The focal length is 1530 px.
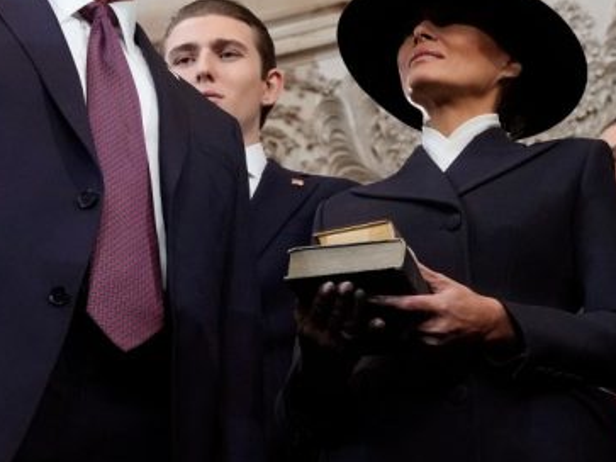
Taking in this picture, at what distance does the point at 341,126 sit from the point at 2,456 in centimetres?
417

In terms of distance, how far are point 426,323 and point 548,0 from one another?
3.54 meters

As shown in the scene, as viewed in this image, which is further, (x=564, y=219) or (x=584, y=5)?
(x=584, y=5)

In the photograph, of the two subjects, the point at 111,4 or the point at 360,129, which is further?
the point at 360,129

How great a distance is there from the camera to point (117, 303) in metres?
2.00

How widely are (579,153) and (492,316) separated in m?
0.48

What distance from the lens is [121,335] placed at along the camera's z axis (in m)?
1.99

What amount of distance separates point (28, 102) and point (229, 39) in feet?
4.82

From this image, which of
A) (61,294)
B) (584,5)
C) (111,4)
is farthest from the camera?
(584,5)

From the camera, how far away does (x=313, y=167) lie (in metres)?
5.91

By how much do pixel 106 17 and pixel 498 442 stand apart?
86cm

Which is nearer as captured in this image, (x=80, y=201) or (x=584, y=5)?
(x=80, y=201)

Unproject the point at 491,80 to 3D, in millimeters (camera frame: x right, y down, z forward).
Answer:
(322, -264, 2668)

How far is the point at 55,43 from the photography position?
2.19 m

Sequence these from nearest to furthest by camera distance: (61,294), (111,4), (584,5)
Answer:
(61,294) < (111,4) < (584,5)

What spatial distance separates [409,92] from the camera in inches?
105

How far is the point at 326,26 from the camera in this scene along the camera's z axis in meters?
5.99

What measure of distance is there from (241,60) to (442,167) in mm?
1071

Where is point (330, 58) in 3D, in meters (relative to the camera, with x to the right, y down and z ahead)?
(0.09, -0.67, 5.96)

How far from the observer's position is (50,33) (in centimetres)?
221

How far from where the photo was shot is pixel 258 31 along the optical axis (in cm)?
363

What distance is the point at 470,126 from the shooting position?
2603 millimetres

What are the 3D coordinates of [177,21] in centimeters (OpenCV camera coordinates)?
(-31, -50, 368)
